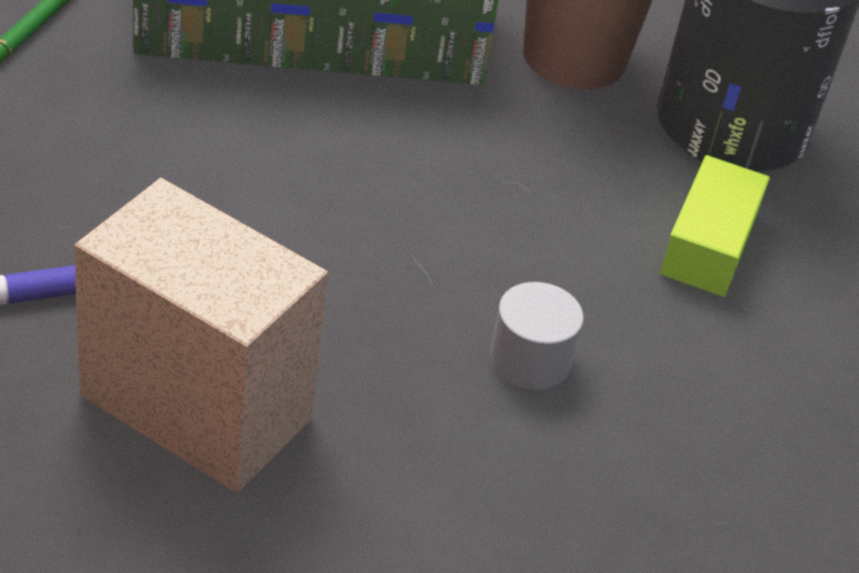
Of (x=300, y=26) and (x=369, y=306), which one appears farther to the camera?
(x=300, y=26)

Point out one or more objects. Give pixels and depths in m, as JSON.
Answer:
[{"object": "cylinder", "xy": [536, 335], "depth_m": 0.720}]

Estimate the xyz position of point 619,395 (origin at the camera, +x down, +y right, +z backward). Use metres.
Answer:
(0.047, 0.083, -0.743)

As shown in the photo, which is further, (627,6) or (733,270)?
(627,6)

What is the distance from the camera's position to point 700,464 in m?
0.72

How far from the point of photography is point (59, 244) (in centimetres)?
76.7

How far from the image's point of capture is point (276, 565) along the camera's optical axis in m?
0.66

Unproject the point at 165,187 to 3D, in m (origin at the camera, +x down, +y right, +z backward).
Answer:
(-0.039, -0.104, -0.673)

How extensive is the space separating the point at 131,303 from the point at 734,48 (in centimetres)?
32.5

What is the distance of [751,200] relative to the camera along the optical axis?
0.80 meters

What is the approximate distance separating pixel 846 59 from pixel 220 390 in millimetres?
457

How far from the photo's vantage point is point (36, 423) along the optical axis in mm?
694

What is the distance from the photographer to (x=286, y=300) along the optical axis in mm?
638

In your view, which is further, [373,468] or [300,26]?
[300,26]

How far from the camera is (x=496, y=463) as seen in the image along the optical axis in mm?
708

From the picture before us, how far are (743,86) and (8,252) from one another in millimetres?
351

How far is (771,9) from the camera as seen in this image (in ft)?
2.58

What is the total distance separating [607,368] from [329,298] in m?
0.13
